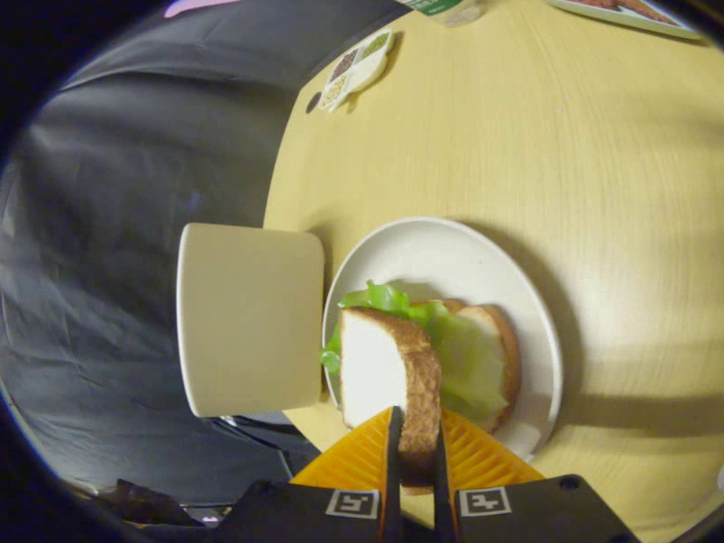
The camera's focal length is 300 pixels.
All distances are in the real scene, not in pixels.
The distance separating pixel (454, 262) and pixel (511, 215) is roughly 5.1 centimeters.
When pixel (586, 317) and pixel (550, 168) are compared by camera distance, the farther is pixel (550, 168).
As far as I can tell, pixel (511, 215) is 16.4 centimeters from the camera.
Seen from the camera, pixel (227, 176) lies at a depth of 72.7 centimeters.
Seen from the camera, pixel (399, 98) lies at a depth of 27.5 centimeters.
